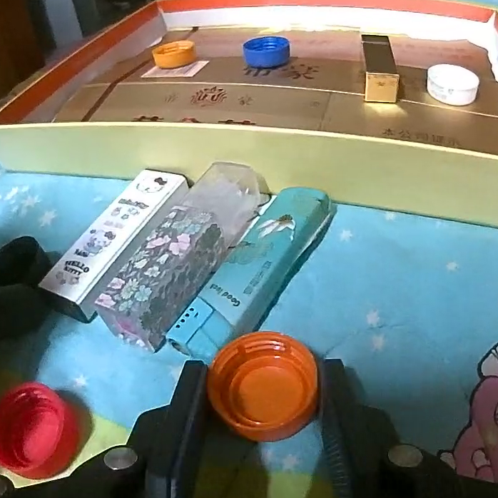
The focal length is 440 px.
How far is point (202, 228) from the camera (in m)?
0.152
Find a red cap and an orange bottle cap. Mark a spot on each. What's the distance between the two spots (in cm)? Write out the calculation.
Red cap: pixel (31, 429), depth ≈ 11.9 cm
Orange bottle cap: pixel (265, 377), depth ≈ 12.1 cm
Gap across the image ≈ 7.8 cm
Depth gap = 12.1 − 11.9 = 0.2 cm
Total distance = √(gap across the image² + depth gap²) = √(7.8² + 0.2²) = 7.8 cm
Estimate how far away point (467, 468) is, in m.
0.103
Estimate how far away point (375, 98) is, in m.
0.223
